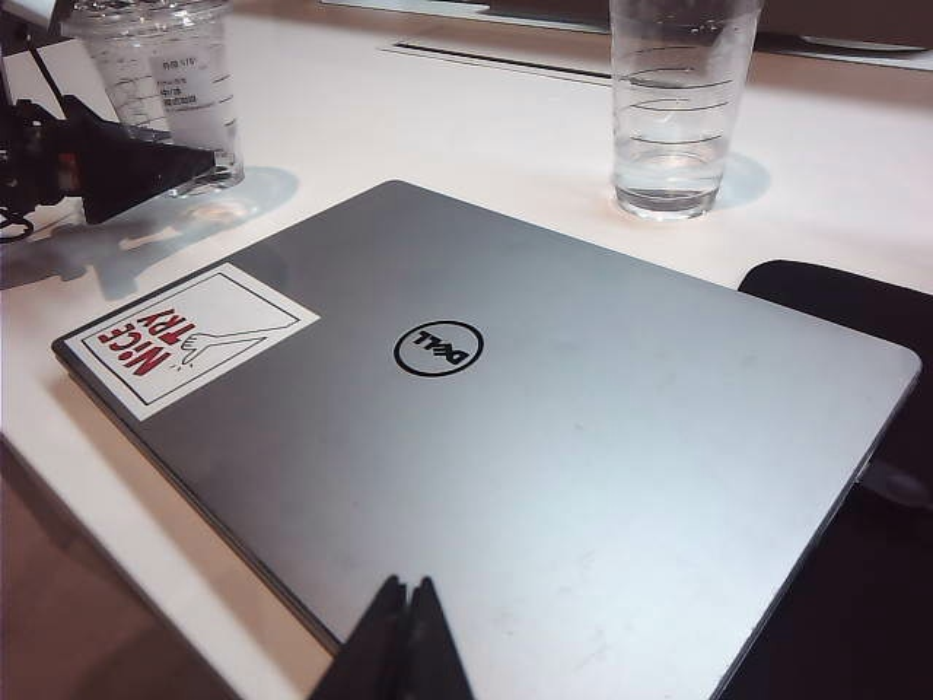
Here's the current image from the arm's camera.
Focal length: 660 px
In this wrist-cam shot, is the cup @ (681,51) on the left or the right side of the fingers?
It's right for the cup @ (681,51).
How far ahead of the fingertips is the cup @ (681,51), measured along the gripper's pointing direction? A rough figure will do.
32cm from the fingertips.
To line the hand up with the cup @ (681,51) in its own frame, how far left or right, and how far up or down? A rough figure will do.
It's 11cm to the right and 3cm up in the gripper's frame.
